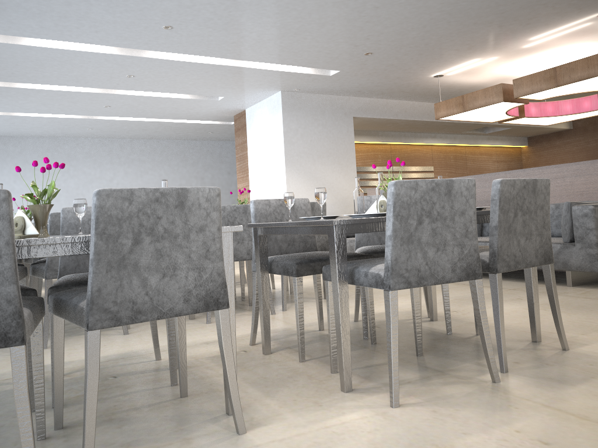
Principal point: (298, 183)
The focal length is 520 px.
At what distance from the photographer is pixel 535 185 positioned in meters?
2.21

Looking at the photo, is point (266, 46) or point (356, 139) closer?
point (266, 46)

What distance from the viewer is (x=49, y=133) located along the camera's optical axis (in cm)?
977

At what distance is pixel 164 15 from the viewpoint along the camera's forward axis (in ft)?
15.0

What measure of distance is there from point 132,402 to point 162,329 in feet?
4.43

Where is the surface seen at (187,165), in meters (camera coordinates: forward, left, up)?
(11.39, 2.47, 0.39)

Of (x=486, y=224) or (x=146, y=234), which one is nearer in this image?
(x=146, y=234)

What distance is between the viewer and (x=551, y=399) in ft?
5.62

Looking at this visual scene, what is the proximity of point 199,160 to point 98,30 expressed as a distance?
22.3ft

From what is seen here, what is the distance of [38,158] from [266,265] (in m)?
8.94

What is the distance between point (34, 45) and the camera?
16.8 feet

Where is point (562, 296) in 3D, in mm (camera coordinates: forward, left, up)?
(3590, -1829, -784)

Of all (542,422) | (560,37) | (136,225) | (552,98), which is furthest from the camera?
(552,98)

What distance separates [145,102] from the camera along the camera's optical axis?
25.3ft

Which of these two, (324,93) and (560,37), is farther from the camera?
(324,93)

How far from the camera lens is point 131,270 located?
144cm

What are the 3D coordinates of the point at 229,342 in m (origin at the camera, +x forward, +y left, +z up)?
(1.60, 0.21, -0.49)

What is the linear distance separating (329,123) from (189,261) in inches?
255

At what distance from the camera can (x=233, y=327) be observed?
176 cm

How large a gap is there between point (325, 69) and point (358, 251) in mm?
4424

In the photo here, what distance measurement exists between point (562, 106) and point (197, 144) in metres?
7.32

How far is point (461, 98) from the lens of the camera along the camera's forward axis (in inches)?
266

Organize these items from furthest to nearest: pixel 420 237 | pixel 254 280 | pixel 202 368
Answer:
pixel 254 280
pixel 202 368
pixel 420 237
